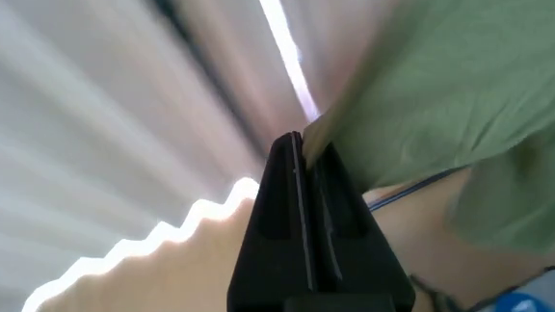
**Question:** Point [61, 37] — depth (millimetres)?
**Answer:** 555 mm

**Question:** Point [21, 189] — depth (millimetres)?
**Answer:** 823 mm

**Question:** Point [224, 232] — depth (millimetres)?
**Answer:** 1155 mm

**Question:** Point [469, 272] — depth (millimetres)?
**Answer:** 840 mm

